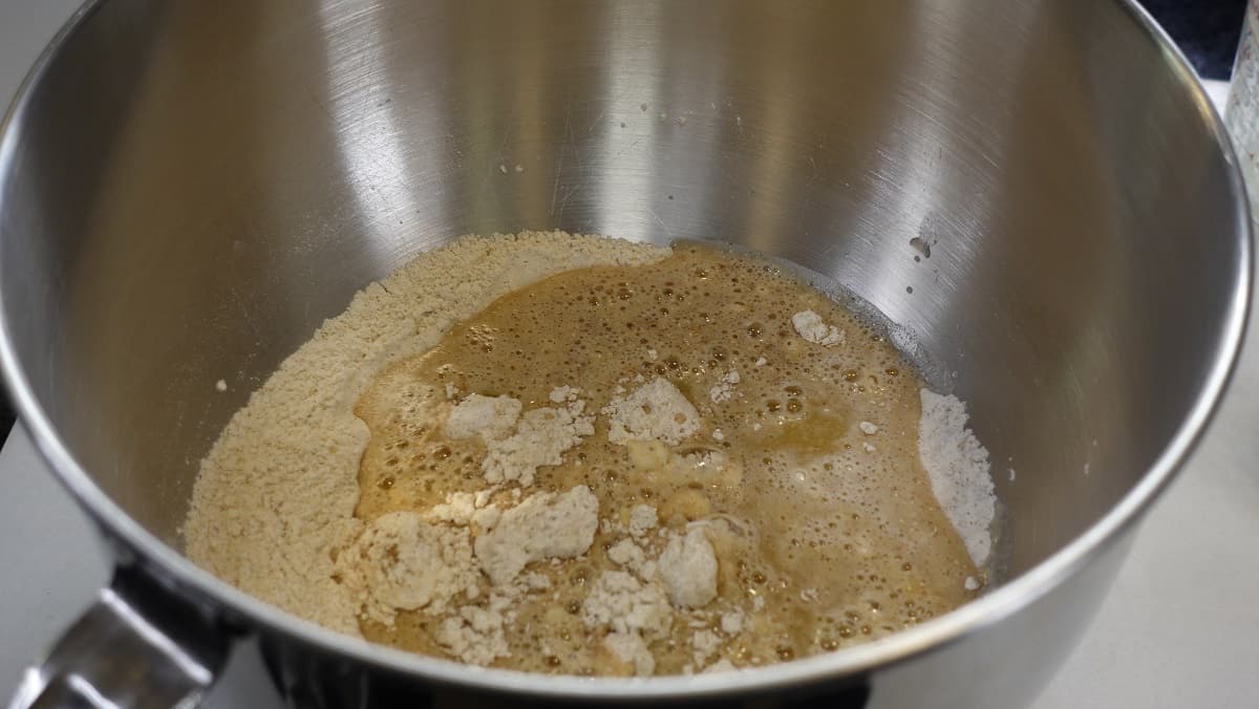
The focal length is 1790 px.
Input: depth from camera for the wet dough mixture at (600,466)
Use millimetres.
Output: approx. 389 millimetres
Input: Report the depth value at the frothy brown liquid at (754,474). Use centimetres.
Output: approx. 39 centimetres
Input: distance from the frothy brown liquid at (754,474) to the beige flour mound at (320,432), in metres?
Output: approx. 0.09 metres
